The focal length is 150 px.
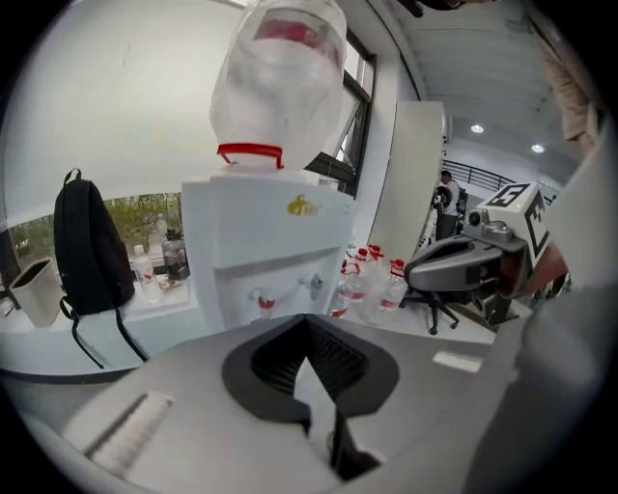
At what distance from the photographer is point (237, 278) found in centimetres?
19.1

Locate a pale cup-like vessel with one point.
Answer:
(34, 288)

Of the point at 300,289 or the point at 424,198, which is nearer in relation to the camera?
the point at 300,289

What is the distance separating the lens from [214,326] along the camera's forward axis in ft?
0.62

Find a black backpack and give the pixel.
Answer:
[87,251]

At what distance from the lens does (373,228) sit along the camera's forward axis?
51.67 inches

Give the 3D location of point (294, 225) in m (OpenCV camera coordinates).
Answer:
(-0.018, -0.029, 0.207)

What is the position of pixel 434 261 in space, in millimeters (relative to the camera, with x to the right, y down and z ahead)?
(117, 15, 110)

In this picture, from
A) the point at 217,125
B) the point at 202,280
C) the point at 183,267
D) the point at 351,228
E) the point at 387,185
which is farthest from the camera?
the point at 387,185

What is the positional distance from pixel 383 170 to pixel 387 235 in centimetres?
59.9

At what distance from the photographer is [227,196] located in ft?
0.45

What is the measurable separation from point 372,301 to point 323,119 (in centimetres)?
105.5

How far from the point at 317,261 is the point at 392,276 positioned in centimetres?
81.7

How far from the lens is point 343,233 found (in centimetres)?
29.2

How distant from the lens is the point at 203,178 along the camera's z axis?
0.12 meters

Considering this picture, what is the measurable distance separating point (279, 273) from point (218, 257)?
0.11 meters

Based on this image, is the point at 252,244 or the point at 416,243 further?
the point at 416,243

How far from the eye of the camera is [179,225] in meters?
0.65

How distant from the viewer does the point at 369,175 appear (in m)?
1.25
